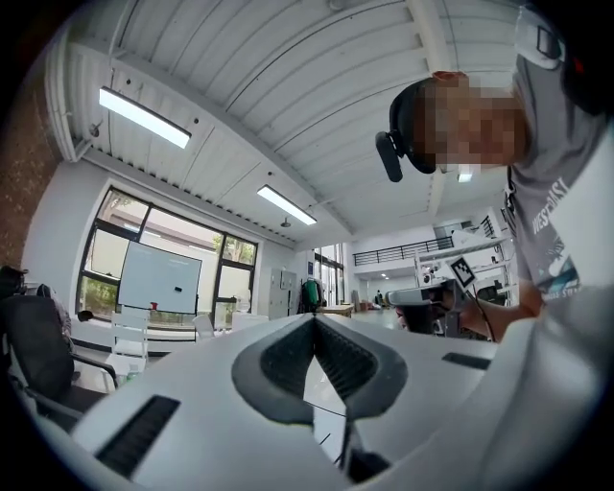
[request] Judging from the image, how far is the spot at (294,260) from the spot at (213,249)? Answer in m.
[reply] 2.38
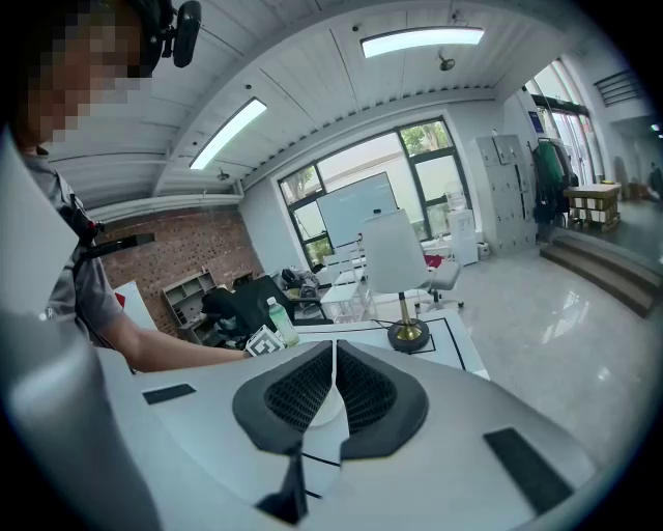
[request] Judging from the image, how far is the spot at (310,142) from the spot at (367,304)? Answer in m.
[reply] 2.88
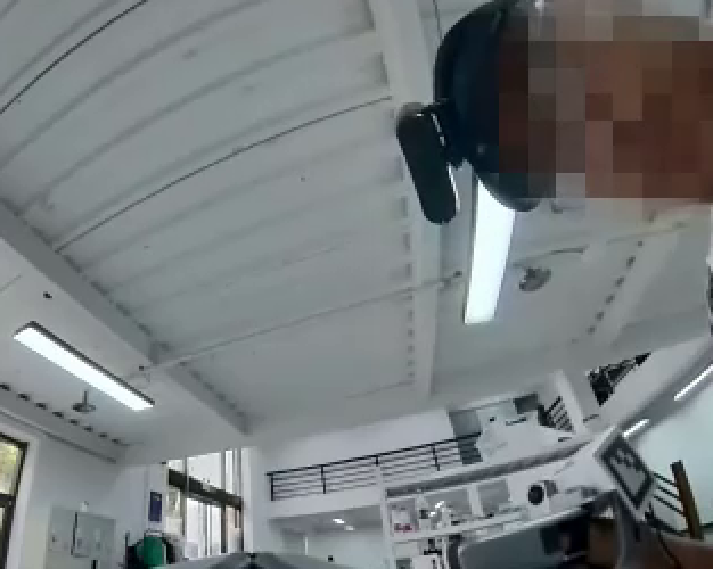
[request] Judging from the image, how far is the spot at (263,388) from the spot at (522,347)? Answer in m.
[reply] 2.52
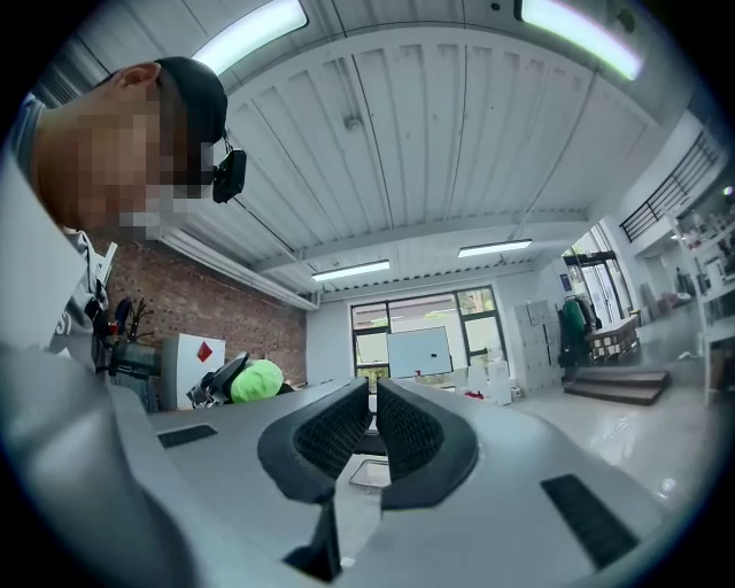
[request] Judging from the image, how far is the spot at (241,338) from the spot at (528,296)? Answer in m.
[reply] 5.78
